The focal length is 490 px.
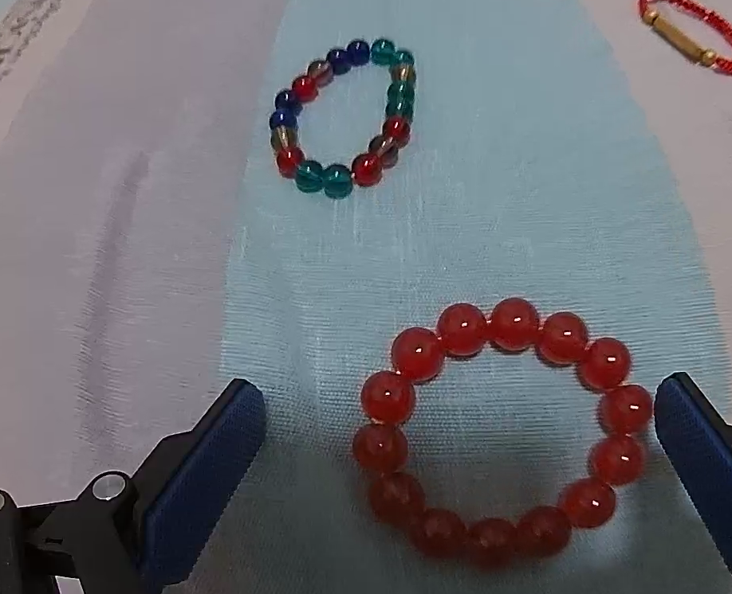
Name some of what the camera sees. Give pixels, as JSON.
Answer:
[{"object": "red cord bracelet", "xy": [698, 34]}, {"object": "multicoloured bead bracelet", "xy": [344, 119]}, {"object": "red bead bracelet", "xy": [501, 432]}]

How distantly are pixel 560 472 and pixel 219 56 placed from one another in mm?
206

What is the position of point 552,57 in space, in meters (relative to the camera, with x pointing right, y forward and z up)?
(0.073, 0.172, 0.098)

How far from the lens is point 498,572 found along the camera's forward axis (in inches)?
4.23

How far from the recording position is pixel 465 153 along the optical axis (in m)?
0.156

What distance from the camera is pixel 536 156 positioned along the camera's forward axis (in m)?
0.152

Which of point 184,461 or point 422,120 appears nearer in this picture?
point 184,461

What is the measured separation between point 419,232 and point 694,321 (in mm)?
89

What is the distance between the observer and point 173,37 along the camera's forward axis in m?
0.206

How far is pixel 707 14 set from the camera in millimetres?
178

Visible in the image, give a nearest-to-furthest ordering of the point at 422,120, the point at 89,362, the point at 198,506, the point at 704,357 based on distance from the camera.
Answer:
the point at 198,506 < the point at 704,357 < the point at 89,362 < the point at 422,120

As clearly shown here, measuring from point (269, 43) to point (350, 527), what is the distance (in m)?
0.189

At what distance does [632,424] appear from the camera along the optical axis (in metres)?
0.110

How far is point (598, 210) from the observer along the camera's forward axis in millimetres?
141

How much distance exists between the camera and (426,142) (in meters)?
0.159

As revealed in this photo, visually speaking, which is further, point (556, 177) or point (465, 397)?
point (556, 177)

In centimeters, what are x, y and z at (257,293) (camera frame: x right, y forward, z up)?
(-3.2, 14.3, 0.1)

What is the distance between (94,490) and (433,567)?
8.2 cm
